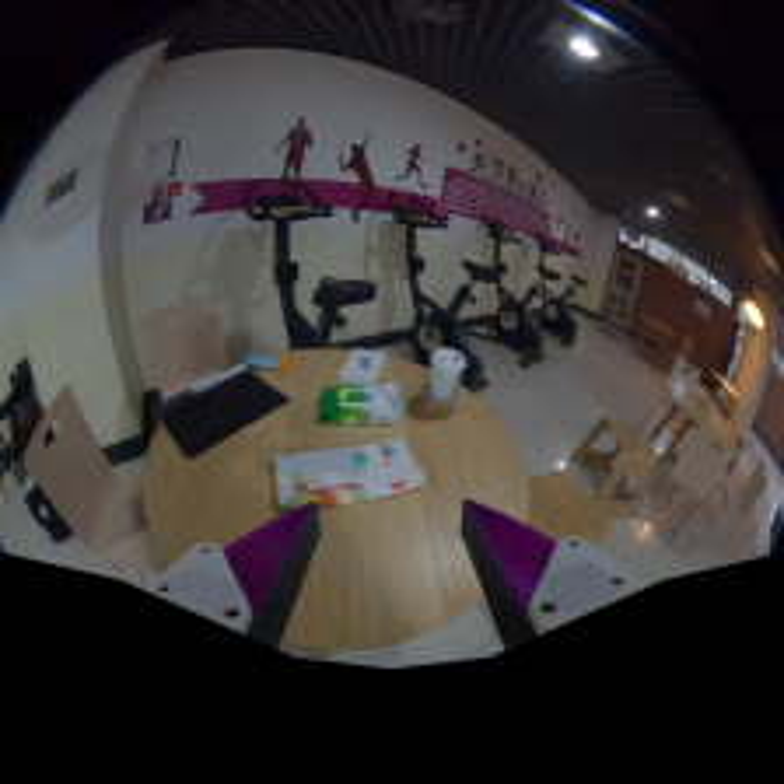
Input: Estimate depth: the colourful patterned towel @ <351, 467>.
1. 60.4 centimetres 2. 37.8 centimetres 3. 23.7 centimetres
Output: 1.
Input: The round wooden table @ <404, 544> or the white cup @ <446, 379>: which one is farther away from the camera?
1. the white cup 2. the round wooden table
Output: 1.
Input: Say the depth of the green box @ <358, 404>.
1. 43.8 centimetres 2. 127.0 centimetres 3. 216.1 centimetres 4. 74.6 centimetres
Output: 4.
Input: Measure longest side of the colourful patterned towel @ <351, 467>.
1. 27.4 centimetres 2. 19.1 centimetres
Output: 1.
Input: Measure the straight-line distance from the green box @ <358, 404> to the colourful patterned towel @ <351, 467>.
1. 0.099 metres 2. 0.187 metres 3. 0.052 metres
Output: 2.
